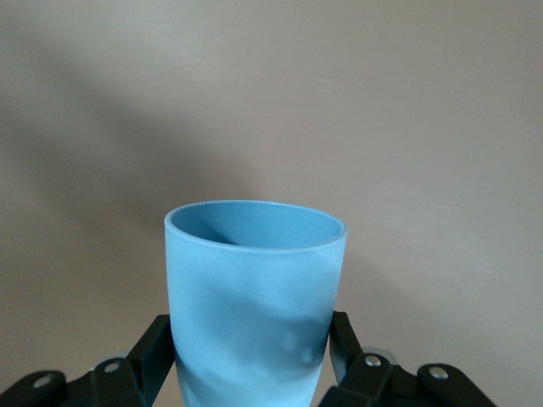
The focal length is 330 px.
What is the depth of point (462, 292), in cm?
33.9
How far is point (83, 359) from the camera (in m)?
0.389
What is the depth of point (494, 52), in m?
0.312
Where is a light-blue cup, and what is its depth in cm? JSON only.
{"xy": [253, 266], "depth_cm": 11.5}
